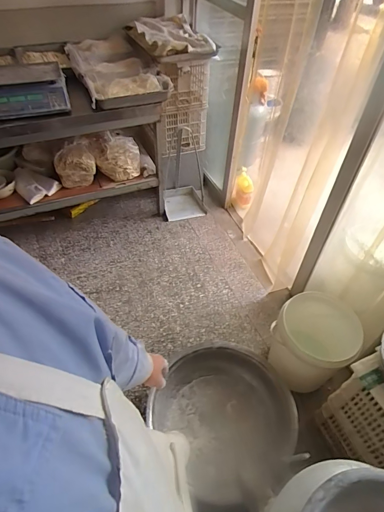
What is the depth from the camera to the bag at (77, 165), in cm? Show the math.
Opposite edges: (75, 143), (75, 187)
True span parallel to the image plane ~ 23.5 cm
Span in the image = 187 - 143 = 44 px
Focal length ~ 330 px
Distance = focal length * true span / span in the image = 330 * 23.5 / 44 = 176.2 cm
